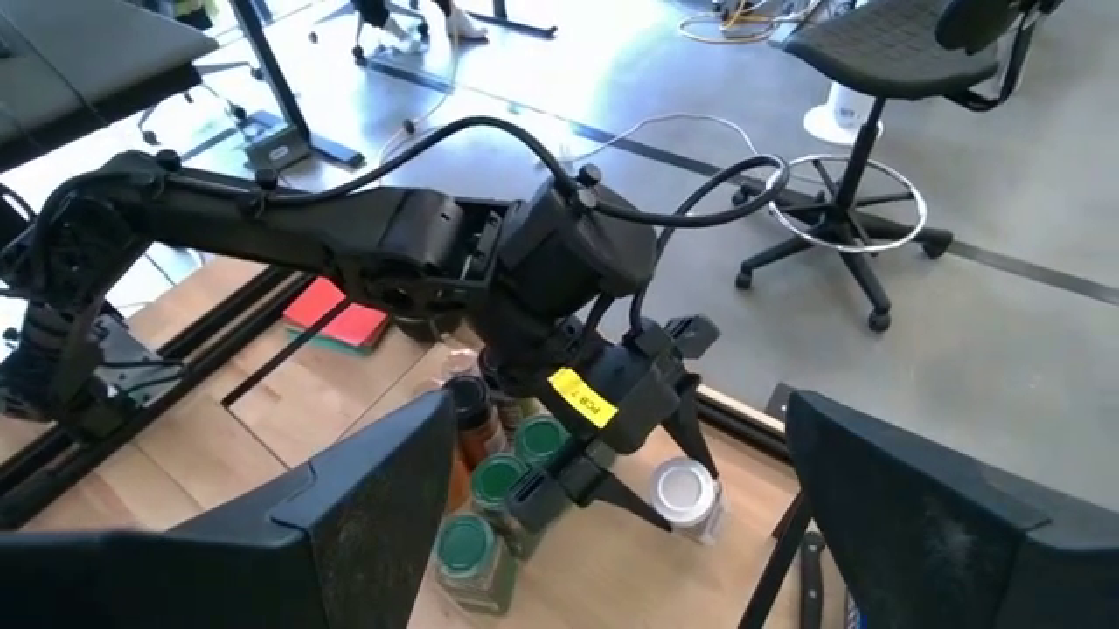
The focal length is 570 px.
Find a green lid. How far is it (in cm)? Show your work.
Location: (464, 547)
Edge pixels: (465, 516), (465, 572)
Size in the image = 572 - 516 = 56 px
Physical size ≈ 3.7 cm
Depth = focal length * physical size / size in the image = 570 * 3.7 / 56 = 37.7 cm
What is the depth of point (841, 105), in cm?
221.3
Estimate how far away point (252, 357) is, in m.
0.708
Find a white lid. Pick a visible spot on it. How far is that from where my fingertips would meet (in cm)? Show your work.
Where the fingertips would meet: at (625, 412), depth ≈ 10.9 cm
White lid: at (686, 491), depth ≈ 39.1 cm
Ahead = object depth - fingertip depth = 39.1 - 10.9 = 28.2 cm
Right of the fingertips ≈ 6.9 cm
Down from the fingertips ≈ 10.3 cm
Distance = sqrt(ahead^2 + right^2 + down^2) = sqrt(28.2^2 + 6.9^2 + 10.3^2) = 30.8 cm
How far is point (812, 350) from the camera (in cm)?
160.5
